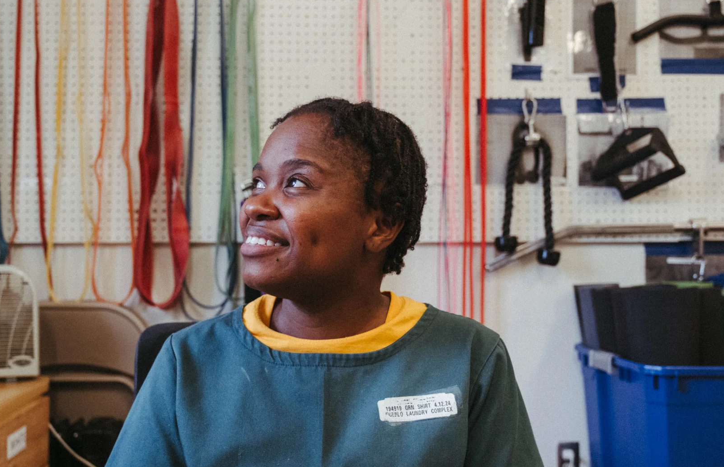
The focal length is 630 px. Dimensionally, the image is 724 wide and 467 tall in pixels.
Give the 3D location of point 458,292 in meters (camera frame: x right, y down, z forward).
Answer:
(0.27, 0.17, 1.83)

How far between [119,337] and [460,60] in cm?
123

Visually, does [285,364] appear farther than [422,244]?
No

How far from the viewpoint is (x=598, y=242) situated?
186 centimetres

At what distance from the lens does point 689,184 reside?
188 cm

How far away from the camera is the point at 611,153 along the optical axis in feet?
5.95

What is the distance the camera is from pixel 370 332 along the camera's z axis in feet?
2.83

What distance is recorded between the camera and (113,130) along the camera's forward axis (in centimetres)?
174

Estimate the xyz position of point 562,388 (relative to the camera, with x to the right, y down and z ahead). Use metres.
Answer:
(0.58, 0.45, 1.86)

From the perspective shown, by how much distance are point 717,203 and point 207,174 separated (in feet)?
4.86

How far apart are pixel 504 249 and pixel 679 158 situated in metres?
0.60

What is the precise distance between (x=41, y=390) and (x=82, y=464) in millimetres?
228

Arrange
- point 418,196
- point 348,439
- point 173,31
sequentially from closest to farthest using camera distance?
point 348,439, point 418,196, point 173,31

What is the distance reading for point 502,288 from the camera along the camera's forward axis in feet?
6.07

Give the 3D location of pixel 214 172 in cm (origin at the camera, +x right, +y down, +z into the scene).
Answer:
(-42, -17, 176)

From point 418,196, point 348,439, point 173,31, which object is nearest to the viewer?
point 348,439

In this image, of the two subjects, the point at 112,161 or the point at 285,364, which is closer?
the point at 285,364

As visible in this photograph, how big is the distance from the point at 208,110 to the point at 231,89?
0.09m

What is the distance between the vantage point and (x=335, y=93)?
5.86 ft

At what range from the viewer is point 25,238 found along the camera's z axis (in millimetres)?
1709

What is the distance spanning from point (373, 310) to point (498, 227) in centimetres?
99

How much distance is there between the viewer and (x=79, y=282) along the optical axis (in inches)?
68.1

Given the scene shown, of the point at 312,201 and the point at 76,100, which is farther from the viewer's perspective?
the point at 76,100
